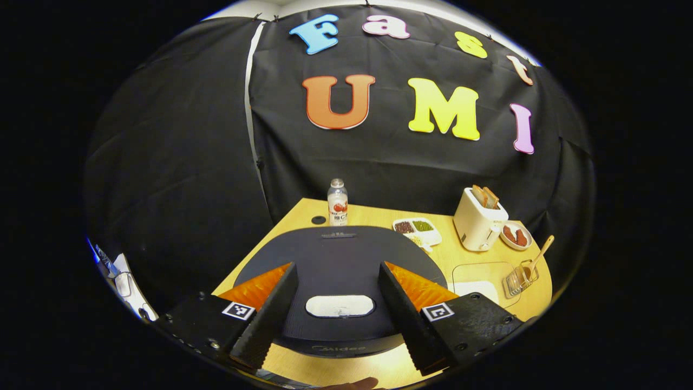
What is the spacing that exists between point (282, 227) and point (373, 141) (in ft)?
1.688

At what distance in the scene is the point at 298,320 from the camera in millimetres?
93

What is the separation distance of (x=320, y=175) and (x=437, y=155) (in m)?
0.523

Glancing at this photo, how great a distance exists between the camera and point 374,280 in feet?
0.451

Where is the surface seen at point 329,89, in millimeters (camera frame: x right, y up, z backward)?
(-68, 513, -594)

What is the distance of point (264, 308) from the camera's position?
0.068m

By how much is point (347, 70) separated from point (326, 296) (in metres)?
0.815

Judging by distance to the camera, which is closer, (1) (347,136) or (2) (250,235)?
(1) (347,136)

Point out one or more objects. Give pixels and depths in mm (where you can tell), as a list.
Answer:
- white button [339,305]
- toaster [477,219]: 395 mm
- rice cooker [341,265]
- chopstick holder [518,275]
- wooden spoon [543,251]

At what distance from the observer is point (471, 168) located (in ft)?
1.977

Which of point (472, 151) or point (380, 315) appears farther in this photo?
point (472, 151)

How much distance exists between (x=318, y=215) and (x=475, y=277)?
1.933 feet

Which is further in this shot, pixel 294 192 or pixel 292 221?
pixel 294 192

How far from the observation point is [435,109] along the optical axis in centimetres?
55.2

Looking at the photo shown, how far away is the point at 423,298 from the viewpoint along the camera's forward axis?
0.082m

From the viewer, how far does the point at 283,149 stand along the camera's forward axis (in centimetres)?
74.3

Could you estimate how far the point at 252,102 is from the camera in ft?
2.103

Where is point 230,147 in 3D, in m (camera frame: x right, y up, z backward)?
(-0.517, 0.254, -0.625)
